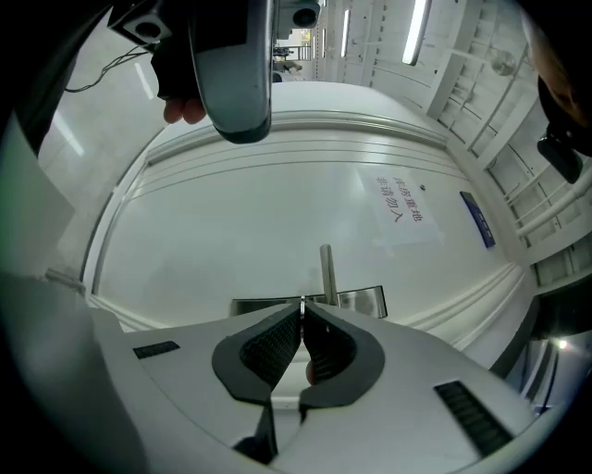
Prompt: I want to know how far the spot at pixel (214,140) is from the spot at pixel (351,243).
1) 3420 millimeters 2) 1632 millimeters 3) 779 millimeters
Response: 3) 779 millimeters

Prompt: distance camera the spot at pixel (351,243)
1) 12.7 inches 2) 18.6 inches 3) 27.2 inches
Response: 1) 12.7 inches

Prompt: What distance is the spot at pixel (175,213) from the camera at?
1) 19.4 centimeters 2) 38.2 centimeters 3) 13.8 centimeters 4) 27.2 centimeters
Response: 2) 38.2 centimeters

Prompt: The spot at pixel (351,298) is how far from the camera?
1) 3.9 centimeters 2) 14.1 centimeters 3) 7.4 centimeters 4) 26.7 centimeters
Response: 4) 26.7 centimeters

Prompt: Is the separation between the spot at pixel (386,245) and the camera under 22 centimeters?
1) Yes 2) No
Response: 2) No

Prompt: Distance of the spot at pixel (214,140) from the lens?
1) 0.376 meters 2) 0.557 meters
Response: 2) 0.557 meters

